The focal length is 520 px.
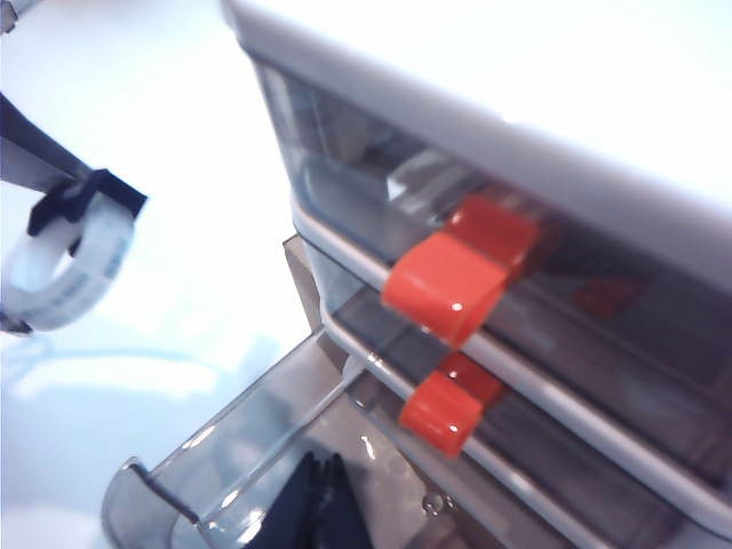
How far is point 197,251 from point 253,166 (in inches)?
3.88

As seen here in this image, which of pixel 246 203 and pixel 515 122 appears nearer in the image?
pixel 515 122

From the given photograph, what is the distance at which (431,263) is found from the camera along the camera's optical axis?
8.1 centimetres

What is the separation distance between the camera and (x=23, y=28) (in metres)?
0.675

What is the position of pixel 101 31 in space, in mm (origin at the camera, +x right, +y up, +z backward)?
(-334, 297, -641)

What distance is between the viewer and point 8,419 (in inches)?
12.62

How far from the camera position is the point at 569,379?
9.7cm

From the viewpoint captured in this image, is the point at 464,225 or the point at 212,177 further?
the point at 212,177

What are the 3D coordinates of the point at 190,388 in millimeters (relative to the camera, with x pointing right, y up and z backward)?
(-112, -71, -322)

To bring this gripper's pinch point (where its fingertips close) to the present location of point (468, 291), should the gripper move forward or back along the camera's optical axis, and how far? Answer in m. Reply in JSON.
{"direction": "back", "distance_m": 0.019}

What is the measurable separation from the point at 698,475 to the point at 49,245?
0.182 m

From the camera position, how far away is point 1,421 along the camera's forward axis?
1.049ft

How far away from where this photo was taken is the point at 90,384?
33.0 cm

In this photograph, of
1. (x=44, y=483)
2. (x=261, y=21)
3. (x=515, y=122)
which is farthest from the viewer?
(x=44, y=483)

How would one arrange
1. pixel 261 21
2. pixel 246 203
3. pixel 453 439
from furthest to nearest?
pixel 246 203 > pixel 453 439 > pixel 261 21

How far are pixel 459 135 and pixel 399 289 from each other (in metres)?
0.025

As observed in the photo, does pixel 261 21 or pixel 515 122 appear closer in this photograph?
pixel 515 122

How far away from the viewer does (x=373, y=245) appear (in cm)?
11.8

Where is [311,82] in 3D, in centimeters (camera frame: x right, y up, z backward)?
(-1.1, 3.4, -9.3)

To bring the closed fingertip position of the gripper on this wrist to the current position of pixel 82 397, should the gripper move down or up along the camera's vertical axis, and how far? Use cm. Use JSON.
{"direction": "down", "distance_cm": 4.0}

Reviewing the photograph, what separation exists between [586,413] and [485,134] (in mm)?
56

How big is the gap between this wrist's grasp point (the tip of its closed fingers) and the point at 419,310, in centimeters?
3.9

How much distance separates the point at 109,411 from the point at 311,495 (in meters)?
0.275

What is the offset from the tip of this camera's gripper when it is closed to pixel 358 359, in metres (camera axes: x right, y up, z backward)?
(0.005, 0.010, -0.065)

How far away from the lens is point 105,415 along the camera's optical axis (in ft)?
1.036

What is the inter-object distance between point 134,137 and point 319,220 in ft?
1.443

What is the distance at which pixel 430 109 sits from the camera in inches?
2.96
